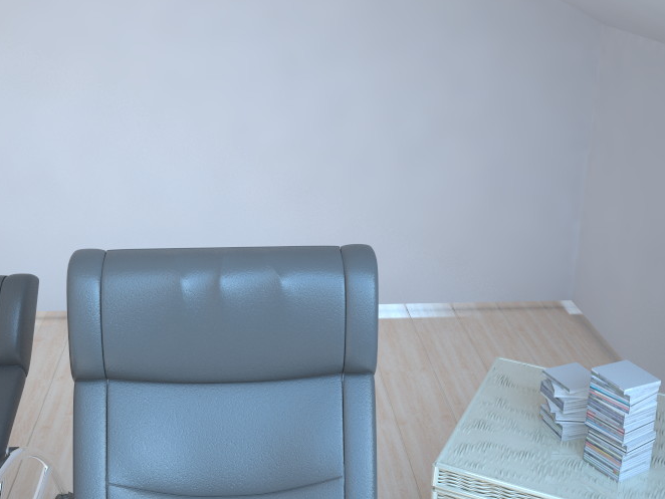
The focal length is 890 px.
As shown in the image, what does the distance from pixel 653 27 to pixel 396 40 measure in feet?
4.12

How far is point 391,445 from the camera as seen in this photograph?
3.62m

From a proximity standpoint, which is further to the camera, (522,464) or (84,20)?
(84,20)

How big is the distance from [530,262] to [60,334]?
2.46 metres

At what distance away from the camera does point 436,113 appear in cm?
443

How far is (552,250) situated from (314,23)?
1.74 m

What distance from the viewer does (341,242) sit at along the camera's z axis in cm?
462

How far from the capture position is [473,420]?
287cm

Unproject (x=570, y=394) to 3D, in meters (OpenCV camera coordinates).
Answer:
(0.70, 0.43, 2.72)

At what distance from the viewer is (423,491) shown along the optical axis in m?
3.35

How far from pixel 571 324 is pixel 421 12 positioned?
1777 millimetres

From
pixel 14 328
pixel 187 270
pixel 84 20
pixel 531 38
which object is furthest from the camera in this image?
pixel 531 38

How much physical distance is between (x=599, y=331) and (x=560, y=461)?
1.98m

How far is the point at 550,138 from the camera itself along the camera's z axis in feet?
14.9

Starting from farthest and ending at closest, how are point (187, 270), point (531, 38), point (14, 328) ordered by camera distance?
point (531, 38) → point (14, 328) → point (187, 270)

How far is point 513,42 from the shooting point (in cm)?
434

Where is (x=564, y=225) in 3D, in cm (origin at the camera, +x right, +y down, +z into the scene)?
(120, -13, 472)

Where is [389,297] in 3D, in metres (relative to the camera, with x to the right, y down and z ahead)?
(0.30, 0.25, 4.76)

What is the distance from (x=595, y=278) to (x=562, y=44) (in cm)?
117

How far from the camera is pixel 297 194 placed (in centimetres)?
450

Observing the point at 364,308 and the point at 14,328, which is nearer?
the point at 364,308

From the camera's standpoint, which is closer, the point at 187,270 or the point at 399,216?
the point at 187,270

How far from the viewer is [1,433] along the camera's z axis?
2486 mm
